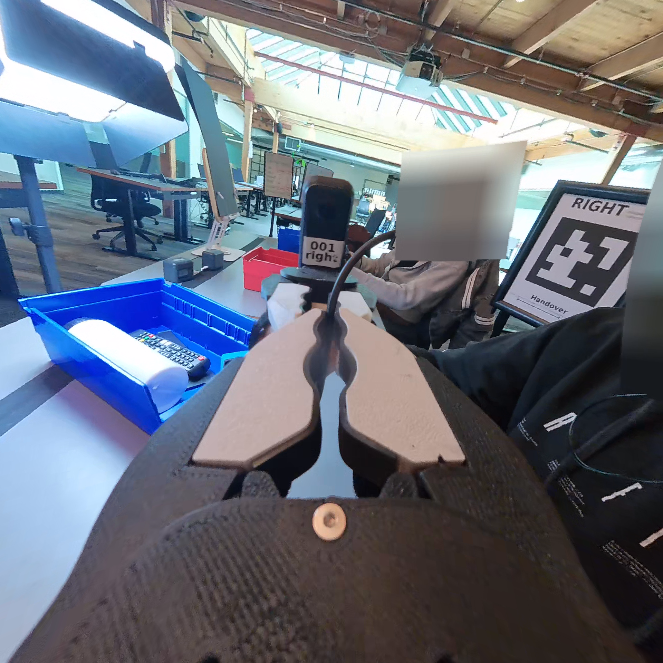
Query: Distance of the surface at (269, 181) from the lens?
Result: around 2.3 meters
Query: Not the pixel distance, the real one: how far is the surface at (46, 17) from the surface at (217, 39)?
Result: around 6.8 meters
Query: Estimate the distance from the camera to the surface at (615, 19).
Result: around 3.1 meters
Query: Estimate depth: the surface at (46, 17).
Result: around 0.3 meters
